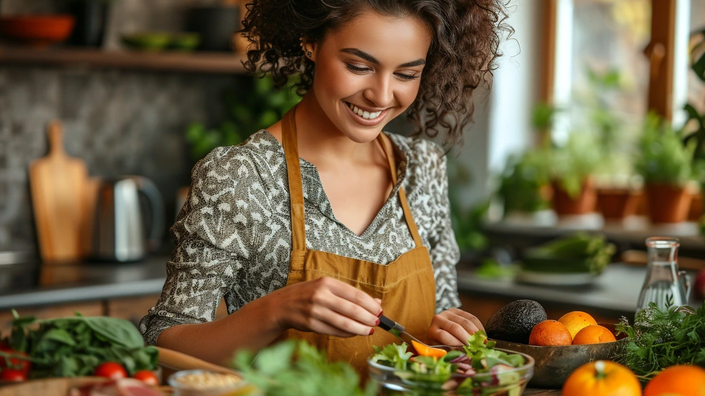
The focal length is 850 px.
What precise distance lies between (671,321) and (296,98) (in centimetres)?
259

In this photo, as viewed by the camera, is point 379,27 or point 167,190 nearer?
point 379,27

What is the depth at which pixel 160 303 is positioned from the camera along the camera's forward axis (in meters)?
1.49

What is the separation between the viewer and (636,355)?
3.90ft

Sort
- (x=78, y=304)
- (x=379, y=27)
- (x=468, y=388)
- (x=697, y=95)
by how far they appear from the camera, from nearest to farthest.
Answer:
(x=468, y=388) → (x=379, y=27) → (x=78, y=304) → (x=697, y=95)

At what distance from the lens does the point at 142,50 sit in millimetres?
3391

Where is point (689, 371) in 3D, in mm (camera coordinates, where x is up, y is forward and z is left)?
(-205, 999, -398)

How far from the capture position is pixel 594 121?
12.4 ft

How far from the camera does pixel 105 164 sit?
358 cm

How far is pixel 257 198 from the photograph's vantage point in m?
1.56

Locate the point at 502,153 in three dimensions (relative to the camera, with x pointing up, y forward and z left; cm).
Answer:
(21, 398, -70)

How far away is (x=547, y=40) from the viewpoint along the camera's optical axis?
4.02 m

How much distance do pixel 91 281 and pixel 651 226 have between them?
2218 millimetres

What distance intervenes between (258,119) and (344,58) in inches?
96.2

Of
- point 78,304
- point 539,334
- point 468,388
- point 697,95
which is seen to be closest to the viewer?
point 468,388

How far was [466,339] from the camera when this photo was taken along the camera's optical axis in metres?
1.30

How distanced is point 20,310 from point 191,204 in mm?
1397

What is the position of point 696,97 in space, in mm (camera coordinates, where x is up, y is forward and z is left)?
(419, 3522, -1433)

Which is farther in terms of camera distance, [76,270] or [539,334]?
[76,270]

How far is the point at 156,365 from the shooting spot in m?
1.10

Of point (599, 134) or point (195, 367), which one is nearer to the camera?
point (195, 367)

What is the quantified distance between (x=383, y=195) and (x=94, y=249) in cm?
189

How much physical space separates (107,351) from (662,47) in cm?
309
